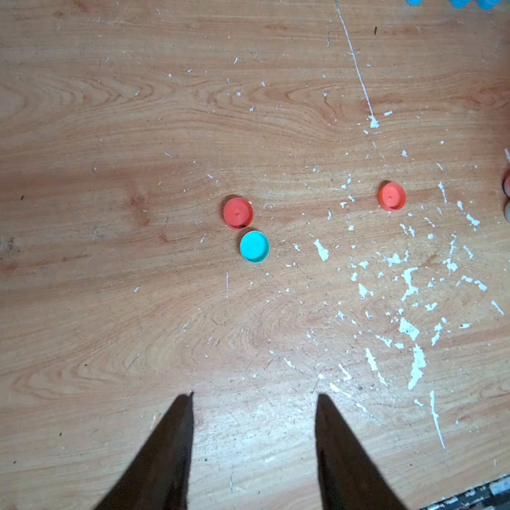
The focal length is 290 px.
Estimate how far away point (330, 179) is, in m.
0.28
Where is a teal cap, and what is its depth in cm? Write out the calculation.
Pixel: (255, 246)
Edge pixels: (240, 239), (269, 253)
Size in pixels = sqrt((269 - 240)^2 + (253 - 239)^2) = 32 px
Real size: about 2.8 cm
Distance = focal length * real size / size in pixels = 290 * 2.8 / 32 = 25.4 cm
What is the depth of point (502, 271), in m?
0.30
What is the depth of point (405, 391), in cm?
26.7
